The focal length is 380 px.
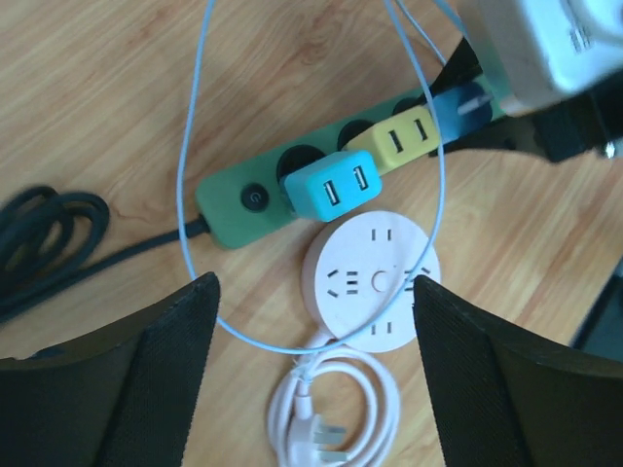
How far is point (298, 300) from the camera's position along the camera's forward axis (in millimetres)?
276

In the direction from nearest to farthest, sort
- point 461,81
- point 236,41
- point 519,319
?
point 461,81
point 236,41
point 519,319

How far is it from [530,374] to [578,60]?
0.07 metres

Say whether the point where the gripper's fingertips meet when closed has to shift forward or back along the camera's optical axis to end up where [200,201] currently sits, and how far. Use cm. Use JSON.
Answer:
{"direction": "forward", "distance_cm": 6.3}

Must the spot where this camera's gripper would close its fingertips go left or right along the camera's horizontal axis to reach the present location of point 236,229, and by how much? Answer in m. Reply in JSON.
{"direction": "left", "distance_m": 0.045}

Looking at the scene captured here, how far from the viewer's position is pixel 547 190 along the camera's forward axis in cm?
36.1

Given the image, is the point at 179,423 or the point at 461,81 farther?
the point at 461,81

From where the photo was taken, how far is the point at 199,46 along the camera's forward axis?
0.25 meters

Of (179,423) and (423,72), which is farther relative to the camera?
(423,72)

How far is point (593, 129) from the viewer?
0.447 ft

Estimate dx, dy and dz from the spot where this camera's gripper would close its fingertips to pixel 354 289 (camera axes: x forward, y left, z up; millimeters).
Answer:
(110, -26, -16)

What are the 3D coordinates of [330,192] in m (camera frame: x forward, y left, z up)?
(0.188, -0.006, 0.022)

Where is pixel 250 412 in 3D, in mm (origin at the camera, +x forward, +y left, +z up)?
(262, 47, -122)

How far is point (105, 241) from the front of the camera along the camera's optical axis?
234mm

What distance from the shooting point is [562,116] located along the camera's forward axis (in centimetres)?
14.2

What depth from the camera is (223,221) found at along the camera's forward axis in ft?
0.70

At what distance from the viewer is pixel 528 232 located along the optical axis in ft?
1.15

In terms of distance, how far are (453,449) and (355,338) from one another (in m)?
0.15

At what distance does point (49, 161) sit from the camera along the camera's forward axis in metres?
0.23

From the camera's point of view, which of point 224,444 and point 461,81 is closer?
point 461,81

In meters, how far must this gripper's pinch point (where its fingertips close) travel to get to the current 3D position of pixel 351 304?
0.12

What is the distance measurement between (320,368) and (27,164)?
0.23 metres

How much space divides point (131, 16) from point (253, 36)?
0.257 feet

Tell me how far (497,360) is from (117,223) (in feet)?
0.75

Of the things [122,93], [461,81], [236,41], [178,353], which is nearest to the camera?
[178,353]

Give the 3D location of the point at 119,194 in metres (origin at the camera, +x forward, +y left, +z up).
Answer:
(0.237, 0.125, 0.027)

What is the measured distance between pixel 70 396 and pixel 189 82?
23.5 cm
